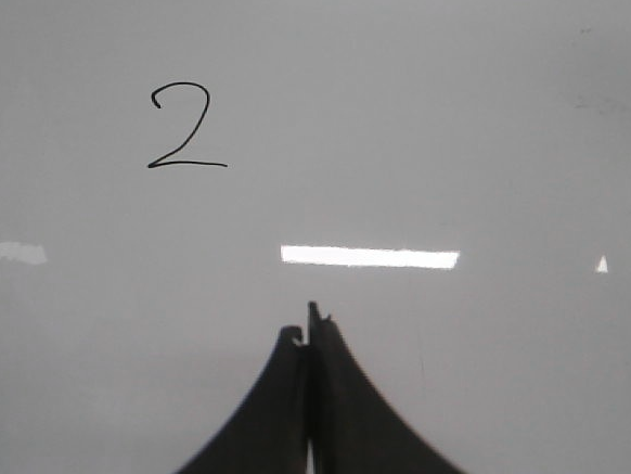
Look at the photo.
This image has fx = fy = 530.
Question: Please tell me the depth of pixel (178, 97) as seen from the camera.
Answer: 39.2 cm

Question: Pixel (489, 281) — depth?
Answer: 37.0 cm

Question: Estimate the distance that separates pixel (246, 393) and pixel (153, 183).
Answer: 16.2 cm

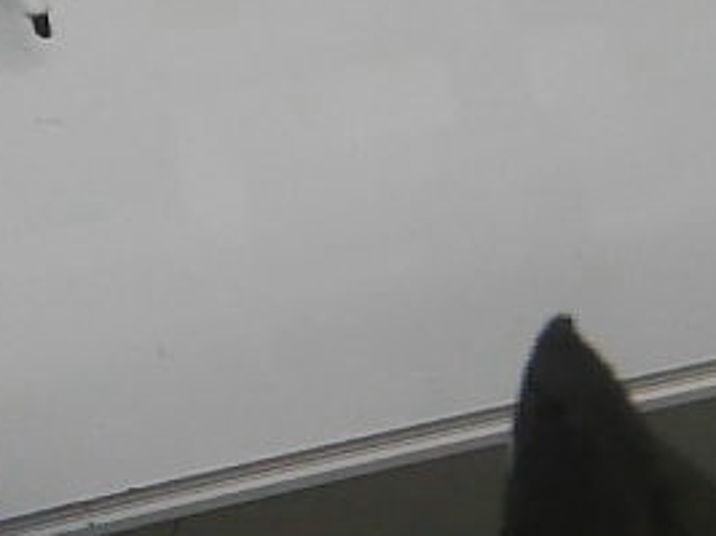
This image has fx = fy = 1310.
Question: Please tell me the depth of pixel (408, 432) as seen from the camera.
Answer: 48.6 cm

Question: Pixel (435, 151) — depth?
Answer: 41.9 cm

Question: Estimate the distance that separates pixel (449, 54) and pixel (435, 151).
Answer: 3.4 cm

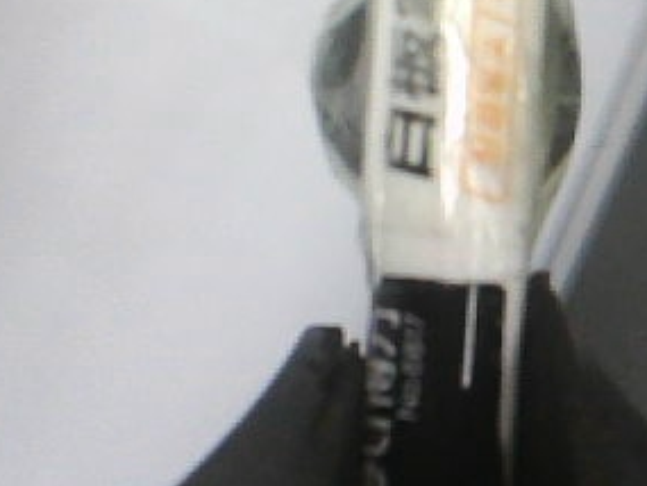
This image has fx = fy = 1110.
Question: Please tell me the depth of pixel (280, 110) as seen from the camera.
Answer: 35.3 cm

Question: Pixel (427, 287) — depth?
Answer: 10.5 cm

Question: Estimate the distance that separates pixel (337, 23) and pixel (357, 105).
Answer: 1.0 cm

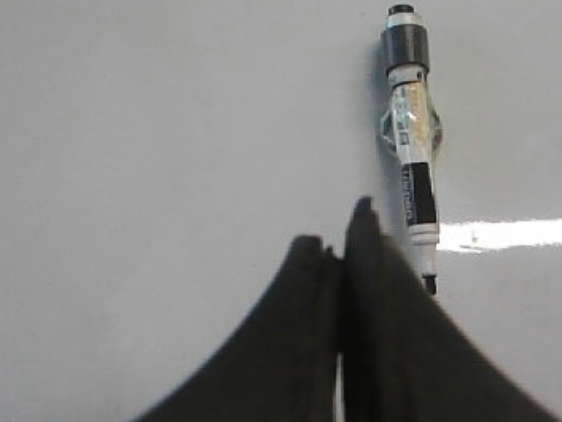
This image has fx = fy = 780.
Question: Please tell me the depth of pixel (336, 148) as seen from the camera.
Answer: 38.4 cm

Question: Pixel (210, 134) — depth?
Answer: 39.1 cm

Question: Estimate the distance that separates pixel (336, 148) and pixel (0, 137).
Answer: 16.7 cm

